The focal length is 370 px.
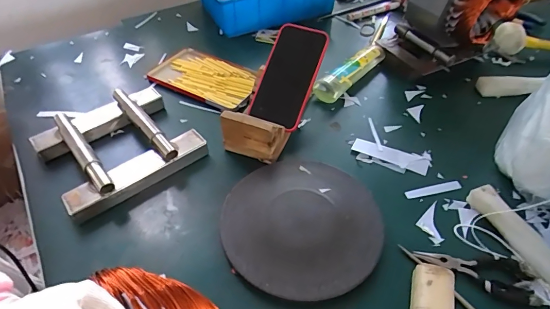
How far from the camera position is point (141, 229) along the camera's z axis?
1.549ft

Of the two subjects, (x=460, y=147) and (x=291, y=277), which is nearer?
(x=291, y=277)

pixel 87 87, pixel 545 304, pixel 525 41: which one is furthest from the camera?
pixel 525 41

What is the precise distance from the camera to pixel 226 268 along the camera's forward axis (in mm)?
420

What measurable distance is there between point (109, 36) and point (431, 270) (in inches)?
28.86

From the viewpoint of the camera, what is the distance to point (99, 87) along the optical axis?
2.143 ft

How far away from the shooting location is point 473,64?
0.709m

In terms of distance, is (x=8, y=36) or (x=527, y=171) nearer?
(x=527, y=171)

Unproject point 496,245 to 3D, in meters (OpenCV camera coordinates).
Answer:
(0.267, 0.110, 0.441)

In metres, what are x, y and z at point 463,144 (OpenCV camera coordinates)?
(0.287, -0.014, 0.556)

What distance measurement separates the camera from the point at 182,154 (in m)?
0.513

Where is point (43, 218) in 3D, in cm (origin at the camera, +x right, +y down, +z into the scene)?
(-29.7, 8.1, 46.8)

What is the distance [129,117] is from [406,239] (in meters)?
0.422

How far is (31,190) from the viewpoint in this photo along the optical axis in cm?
49.2

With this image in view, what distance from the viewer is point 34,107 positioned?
61.4 centimetres

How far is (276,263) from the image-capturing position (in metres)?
0.406

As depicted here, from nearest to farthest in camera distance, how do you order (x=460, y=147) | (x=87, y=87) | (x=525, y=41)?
(x=460, y=147), (x=87, y=87), (x=525, y=41)

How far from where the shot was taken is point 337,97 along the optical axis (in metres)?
0.620

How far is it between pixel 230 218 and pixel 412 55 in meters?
0.482

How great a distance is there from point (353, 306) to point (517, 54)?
0.640m

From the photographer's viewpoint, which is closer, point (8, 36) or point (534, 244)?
point (534, 244)

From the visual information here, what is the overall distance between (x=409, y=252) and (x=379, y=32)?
540mm

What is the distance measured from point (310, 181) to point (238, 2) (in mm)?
422
